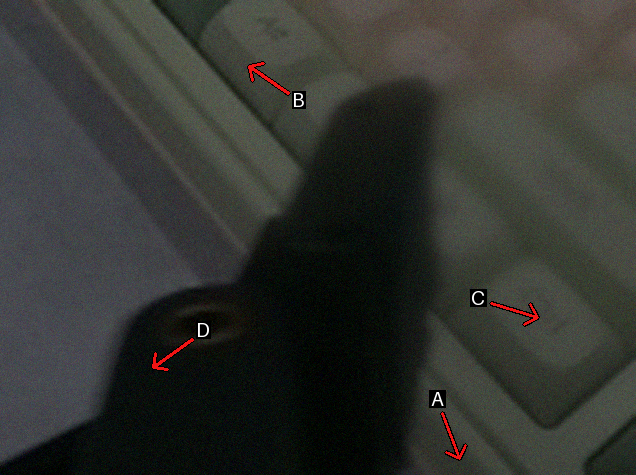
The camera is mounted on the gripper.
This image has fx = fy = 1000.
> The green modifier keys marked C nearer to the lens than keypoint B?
yes
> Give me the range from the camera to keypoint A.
152 mm
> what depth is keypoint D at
72 mm
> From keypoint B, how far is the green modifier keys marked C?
67 mm
